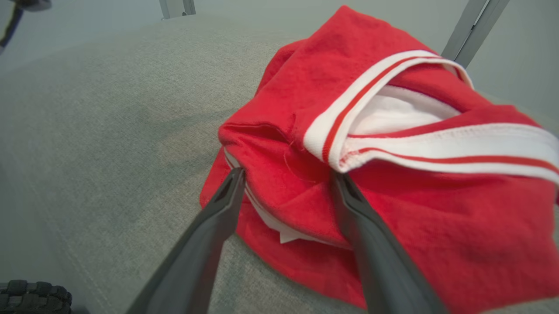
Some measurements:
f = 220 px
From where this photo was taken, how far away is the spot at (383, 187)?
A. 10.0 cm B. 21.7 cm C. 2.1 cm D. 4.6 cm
A.
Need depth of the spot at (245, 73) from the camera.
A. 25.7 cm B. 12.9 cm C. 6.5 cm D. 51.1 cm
A.
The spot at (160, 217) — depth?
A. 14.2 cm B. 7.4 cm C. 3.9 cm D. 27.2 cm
A.
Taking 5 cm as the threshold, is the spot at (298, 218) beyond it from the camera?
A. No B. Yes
B.
